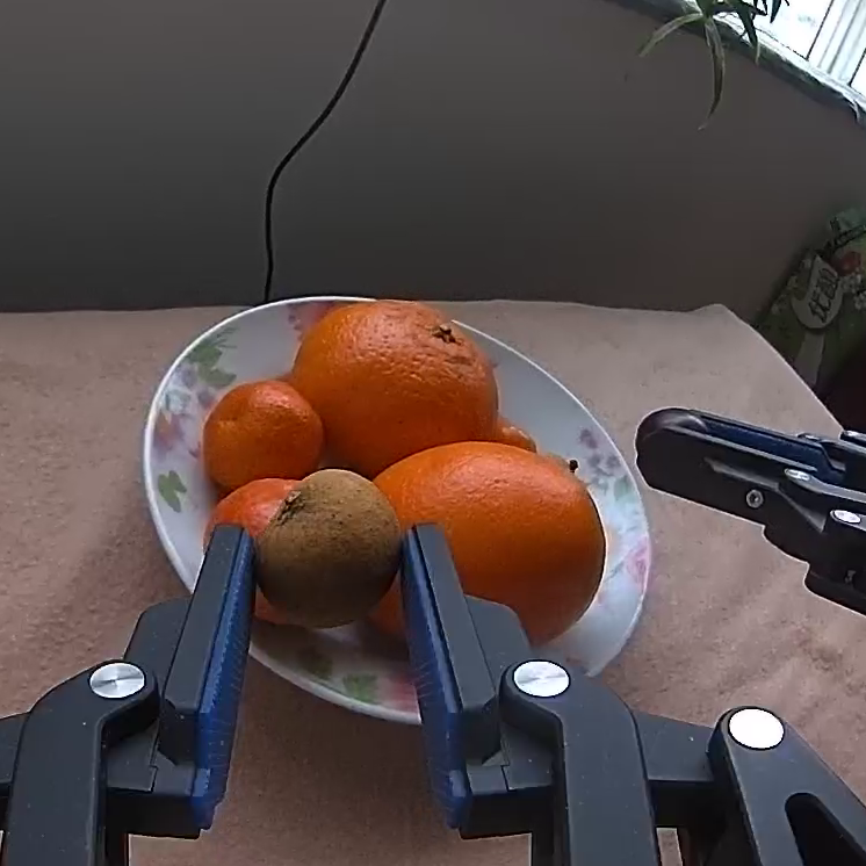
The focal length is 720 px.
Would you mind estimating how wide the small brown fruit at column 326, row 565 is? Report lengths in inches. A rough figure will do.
Best guess: 1 inch.
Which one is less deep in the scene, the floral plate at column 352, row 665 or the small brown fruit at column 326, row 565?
The closer one is the small brown fruit.
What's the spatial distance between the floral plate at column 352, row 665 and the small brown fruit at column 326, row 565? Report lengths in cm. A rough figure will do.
Best guess: 9 centimetres.
